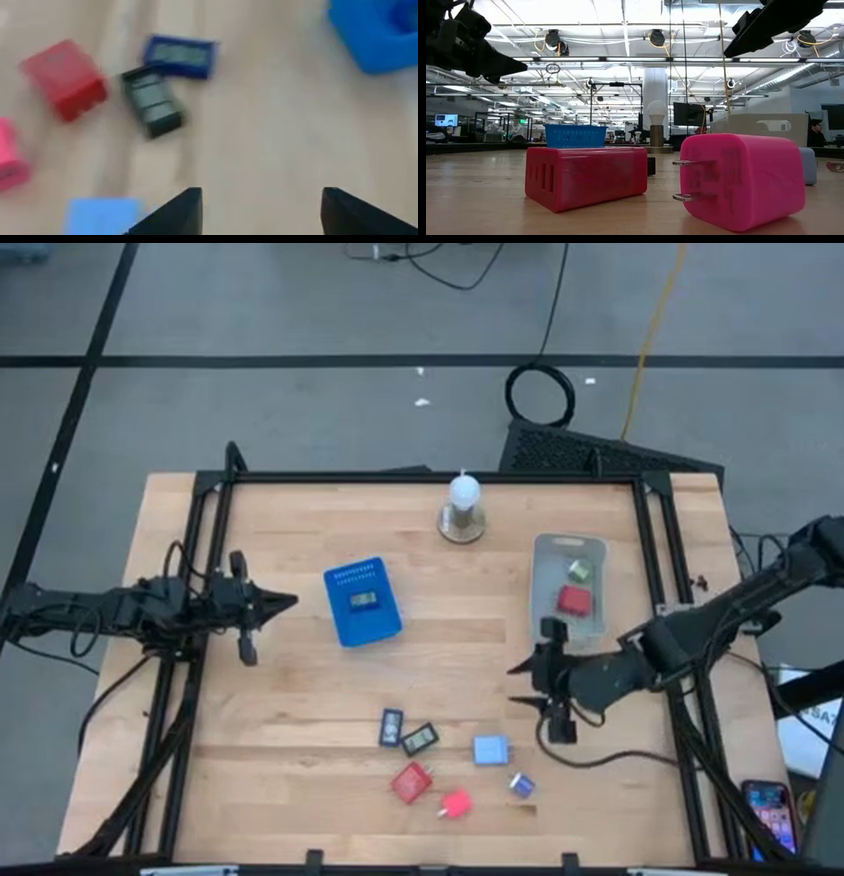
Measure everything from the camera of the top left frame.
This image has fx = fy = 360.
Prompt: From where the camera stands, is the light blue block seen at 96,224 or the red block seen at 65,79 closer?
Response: The nearer to the camera, of the light blue block seen at 96,224 and the red block seen at 65,79, is the light blue block.

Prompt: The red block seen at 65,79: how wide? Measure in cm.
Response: The width of the red block seen at 65,79 is 4.6 cm.

